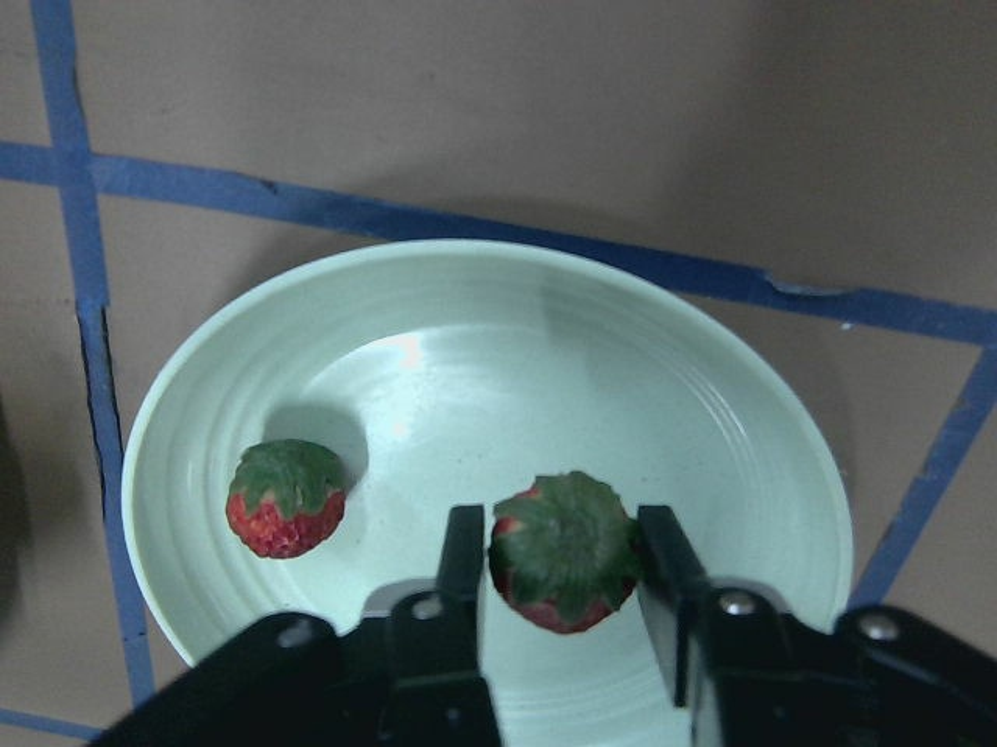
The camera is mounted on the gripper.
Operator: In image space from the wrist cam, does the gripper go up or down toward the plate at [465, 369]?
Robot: up
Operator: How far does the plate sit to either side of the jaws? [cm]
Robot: left by 2.4cm
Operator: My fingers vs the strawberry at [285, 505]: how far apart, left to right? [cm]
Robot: left by 7.0cm
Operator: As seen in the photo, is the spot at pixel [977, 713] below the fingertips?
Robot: yes
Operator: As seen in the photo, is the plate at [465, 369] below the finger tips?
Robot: no
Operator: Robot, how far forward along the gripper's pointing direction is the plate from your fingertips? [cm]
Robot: 3.8cm
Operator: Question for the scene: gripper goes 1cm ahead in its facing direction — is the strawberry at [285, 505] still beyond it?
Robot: yes
